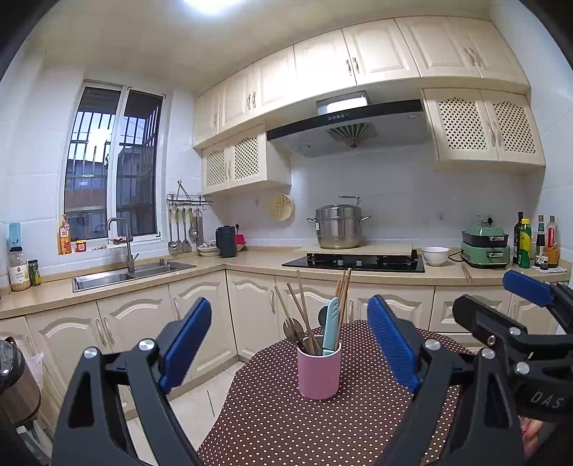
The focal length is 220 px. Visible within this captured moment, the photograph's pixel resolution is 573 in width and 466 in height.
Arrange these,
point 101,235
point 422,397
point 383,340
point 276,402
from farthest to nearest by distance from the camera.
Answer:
point 101,235 > point 276,402 > point 383,340 > point 422,397

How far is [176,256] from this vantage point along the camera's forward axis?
5.345 ft

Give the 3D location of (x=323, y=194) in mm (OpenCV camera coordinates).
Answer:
(259, -336, 1608)

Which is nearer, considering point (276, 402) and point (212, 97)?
point (276, 402)

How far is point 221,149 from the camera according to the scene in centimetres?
170.5

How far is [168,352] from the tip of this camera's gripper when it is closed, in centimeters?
7.7

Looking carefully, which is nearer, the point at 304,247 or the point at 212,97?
the point at 304,247

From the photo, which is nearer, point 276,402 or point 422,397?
point 422,397

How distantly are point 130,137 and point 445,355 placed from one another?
2044 millimetres

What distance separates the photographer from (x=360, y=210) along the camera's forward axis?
47.79 inches

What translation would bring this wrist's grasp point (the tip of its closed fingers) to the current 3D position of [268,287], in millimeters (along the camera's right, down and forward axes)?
(-114, 233, 1093)

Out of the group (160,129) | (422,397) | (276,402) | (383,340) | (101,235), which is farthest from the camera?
(160,129)

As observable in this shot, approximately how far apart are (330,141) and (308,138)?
0.592 feet

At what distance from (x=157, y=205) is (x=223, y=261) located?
76.3 centimetres

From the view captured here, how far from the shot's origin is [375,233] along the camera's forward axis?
4.673 ft

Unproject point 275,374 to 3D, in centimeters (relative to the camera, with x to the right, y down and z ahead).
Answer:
(-2.8, 29.8, 42.5)

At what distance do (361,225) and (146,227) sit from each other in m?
1.589

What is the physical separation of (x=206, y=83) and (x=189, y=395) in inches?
96.28

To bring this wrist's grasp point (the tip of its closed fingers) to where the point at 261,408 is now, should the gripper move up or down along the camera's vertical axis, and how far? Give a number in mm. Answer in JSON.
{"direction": "down", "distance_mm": 273}

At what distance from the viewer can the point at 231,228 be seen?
5.325 ft

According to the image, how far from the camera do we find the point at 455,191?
1.084 meters

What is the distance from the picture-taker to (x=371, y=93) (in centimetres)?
100.0

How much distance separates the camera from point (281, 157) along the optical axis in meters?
1.616

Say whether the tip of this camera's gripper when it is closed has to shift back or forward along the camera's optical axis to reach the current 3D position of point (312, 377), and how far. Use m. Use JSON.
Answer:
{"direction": "forward", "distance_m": 0.206}

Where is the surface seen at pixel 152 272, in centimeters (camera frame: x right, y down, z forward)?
(-81.4, 19.4, 113.4)

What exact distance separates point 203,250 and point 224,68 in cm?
156.0

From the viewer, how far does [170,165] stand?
160.0cm
